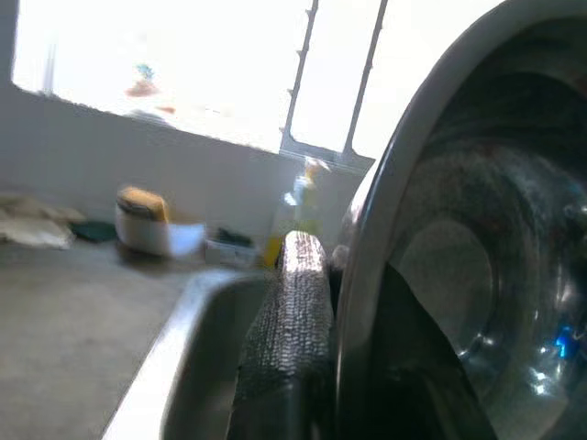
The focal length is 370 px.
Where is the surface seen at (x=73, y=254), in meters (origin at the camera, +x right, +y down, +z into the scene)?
(-0.289, 0.051, 0.482)

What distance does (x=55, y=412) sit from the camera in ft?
0.773

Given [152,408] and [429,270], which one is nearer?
[429,270]

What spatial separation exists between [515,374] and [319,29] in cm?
73.5

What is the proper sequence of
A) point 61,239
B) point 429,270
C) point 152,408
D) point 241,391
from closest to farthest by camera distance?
point 241,391, point 429,270, point 152,408, point 61,239

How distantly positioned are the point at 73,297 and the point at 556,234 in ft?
1.352

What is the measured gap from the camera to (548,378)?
0.144 metres

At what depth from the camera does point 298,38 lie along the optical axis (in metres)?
0.755

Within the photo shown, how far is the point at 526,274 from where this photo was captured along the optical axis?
0.488ft

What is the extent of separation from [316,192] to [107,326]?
1.174 ft

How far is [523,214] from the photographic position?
0.144 metres

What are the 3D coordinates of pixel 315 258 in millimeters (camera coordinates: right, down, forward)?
(5, 9, 81)

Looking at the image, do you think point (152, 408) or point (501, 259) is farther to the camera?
point (152, 408)

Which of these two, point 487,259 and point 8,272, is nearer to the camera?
point 487,259

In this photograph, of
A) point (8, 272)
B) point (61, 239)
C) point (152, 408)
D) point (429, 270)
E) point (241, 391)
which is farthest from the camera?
point (61, 239)

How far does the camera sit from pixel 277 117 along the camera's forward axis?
2.559 feet

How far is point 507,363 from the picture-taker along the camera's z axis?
0.147m

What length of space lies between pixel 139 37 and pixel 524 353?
3.001ft

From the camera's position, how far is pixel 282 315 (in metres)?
0.064

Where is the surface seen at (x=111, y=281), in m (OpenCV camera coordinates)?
(-0.215, 0.078, 0.433)

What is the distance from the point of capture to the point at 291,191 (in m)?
0.648

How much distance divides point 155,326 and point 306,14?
66.3 centimetres

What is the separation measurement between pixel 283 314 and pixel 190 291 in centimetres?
42.3
